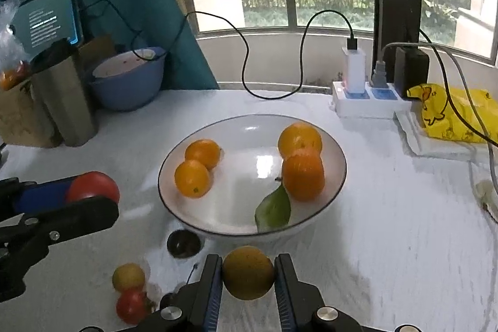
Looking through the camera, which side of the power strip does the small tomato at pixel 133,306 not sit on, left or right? right
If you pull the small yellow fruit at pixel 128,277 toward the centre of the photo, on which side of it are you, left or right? right
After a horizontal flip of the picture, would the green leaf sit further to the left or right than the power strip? right
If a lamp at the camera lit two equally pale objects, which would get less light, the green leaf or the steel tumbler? the steel tumbler
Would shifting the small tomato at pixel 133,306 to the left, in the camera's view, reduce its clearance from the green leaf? no
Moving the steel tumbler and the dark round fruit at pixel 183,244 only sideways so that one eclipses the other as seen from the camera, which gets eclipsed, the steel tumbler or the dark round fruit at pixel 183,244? the steel tumbler
